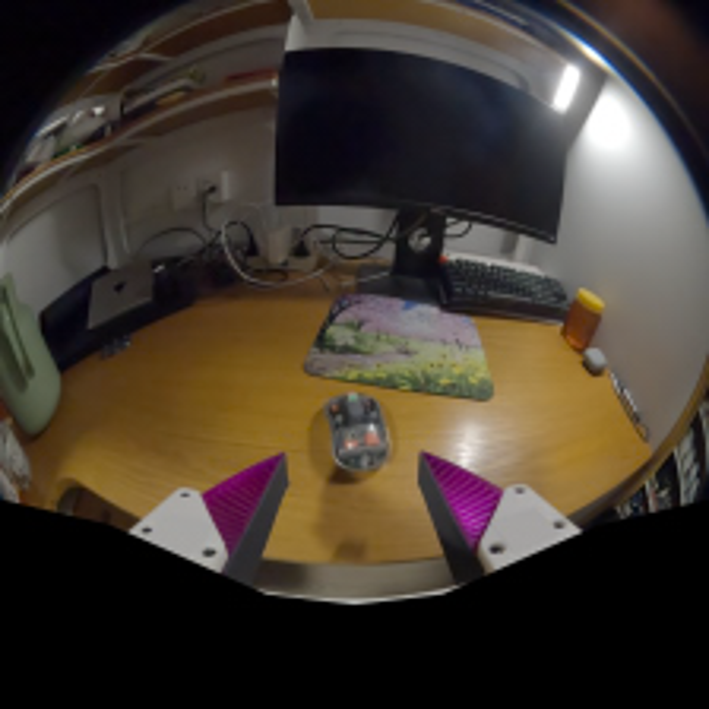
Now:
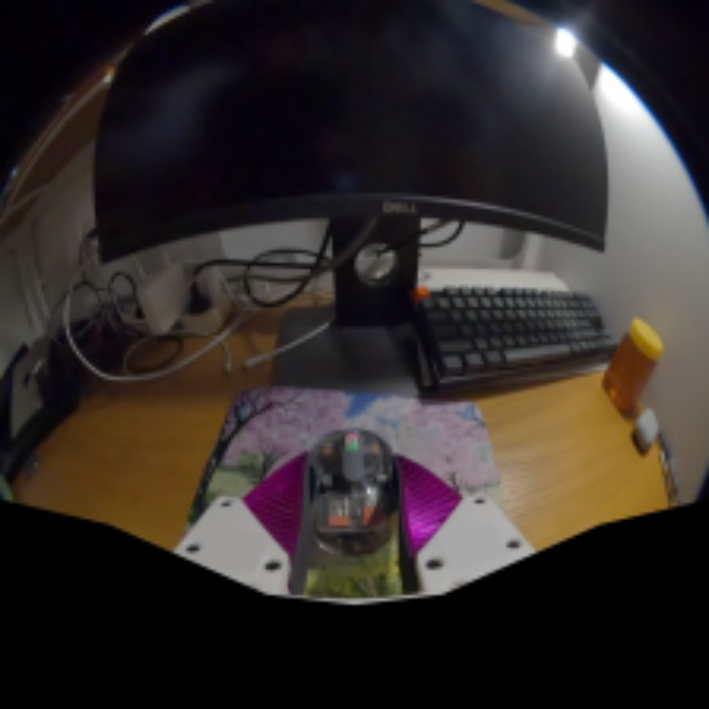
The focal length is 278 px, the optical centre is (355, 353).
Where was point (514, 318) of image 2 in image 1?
[496, 279]
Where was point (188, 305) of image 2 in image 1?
[292, 252]
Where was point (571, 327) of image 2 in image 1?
[536, 291]
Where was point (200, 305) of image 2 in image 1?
[301, 253]
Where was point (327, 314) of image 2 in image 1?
[385, 269]
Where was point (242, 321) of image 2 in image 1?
[328, 267]
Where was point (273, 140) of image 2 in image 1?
[388, 172]
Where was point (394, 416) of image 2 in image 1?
[426, 313]
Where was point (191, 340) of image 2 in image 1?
[294, 273]
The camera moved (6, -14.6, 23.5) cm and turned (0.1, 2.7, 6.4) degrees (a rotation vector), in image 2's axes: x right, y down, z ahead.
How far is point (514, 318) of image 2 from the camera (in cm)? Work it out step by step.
Same point in image 1: (496, 279)
Lens distortion: too large to triangulate
Depth by eye ≈ 30.4 cm
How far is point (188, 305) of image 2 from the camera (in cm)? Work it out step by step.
Same point in image 1: (292, 252)
Lens distortion: too large to triangulate
Depth by eye ≈ 37.6 cm
